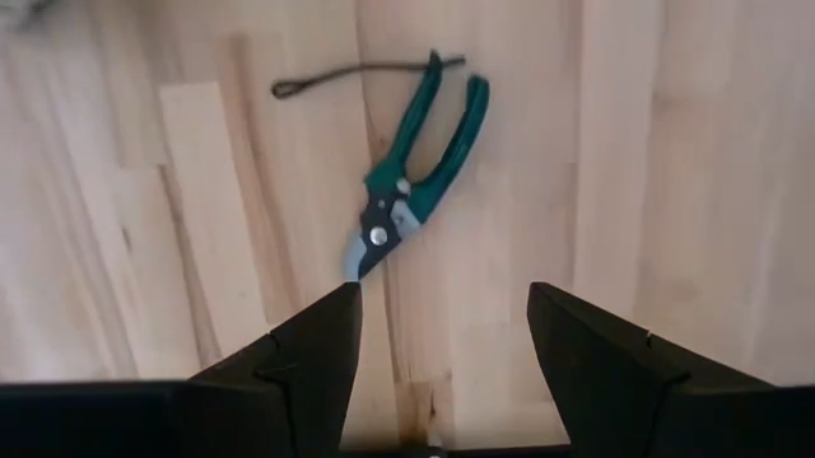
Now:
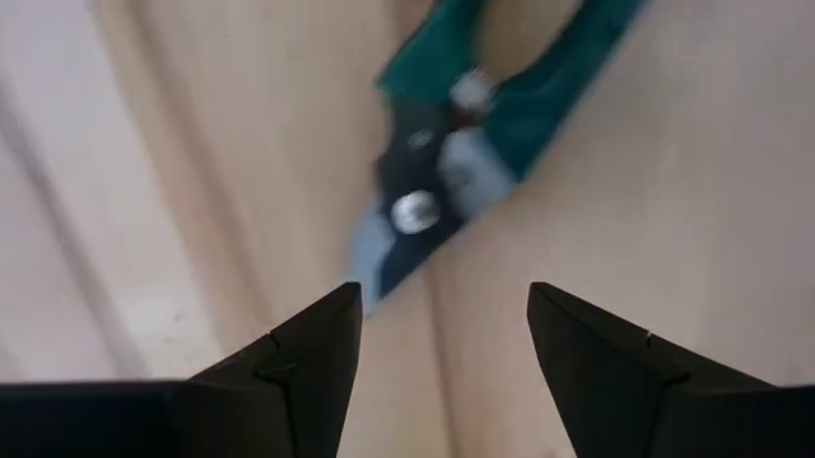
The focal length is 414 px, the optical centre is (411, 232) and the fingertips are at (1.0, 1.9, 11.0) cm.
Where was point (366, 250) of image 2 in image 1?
[355, 254]
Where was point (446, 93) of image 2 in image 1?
[392, 186]
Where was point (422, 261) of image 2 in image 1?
[381, 259]
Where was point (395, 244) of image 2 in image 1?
[369, 251]
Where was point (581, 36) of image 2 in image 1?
[444, 167]
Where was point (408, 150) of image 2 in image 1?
[375, 208]
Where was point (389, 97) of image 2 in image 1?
[367, 187]
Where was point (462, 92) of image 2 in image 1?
[399, 186]
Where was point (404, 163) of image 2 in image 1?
[374, 213]
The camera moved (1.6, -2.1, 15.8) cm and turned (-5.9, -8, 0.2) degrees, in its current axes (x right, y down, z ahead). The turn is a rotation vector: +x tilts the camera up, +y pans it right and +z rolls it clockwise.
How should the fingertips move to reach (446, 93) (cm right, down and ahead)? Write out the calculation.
Match in image 1: (392, 186)
Lens distortion: small
Without the rotation = (392, 186) rotated by (5.9, 8, -0.2) degrees = (450, 142)
Parallax in y = 142 - 93 = 49 px
Pixels from centre = 142 - 232 = -90 px
Depth = (focal length * move down - pixels from centre * move ahead) / parallax = (414 * (-2.1) - (-90) * 15.8) / 49 = (-869.4 - (-1422)) / 49 = 552.6 / 49 = 11.3 cm
Right of the camera = (x - centre x) * depth / focal length = (446 - 411) * 11.3 / 414 = 1.0 cm
Down from the camera = (y - centre y) * depth / focal length = (93 - 232) * 11.3 / 414 = -3.8 cm
From the fingertips = (right, down, depth) - fingertips = (1.0, -3.8, 11.3) - (1.0, 1.9, 11.0) = (0.0, -5.7, 0.3) cm
Between the fingers? no
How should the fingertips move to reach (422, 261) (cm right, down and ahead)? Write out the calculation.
Match in image 1: (381, 259)
Lens distortion: small
Without the rotation = (381, 259) rotated by (5.9, 8, -0.2) degrees = (439, 216)
Parallax in y = 216 - 261 = -45 px
Pixels from centre = 216 - 232 = -16 px
Depth = (focal length * move down - pixels from centre * move ahead) / parallax = (414 * (-2.1) - (-16) * 15.8) / (-45) = (-869.4 - (-252.8)) / (-45) = -616.6 / (-45) = 13.7 cm
Right of the camera = (x - centre x) * depth / focal length = (422 - 411) * 13.7 / 414 = 0.4 cm
Down from the camera = (y - centre y) * depth / focal length = (261 - 232) * 13.7 / 414 = 1.0 cm
From the fingertips = (right, down, depth) - fingertips = (0.4, 1.0, 13.7) - (1.0, 1.9, 11.0) = (-0.6, -0.9, 2.7) cm
Between the fingers? no
